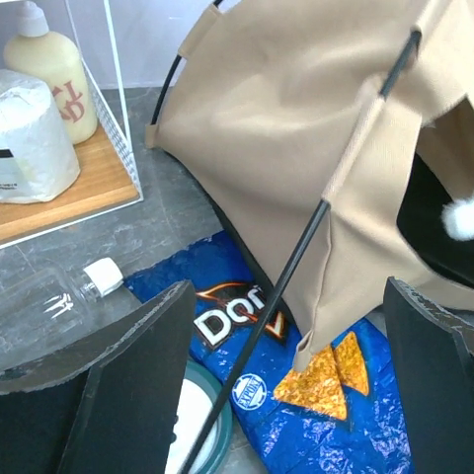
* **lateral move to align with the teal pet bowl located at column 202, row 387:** Left: 7.7 centimeters.
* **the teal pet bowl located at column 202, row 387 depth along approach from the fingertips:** 5.4 centimeters.
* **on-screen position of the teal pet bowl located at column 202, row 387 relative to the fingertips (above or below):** Below.
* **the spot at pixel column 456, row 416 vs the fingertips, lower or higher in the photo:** Lower.
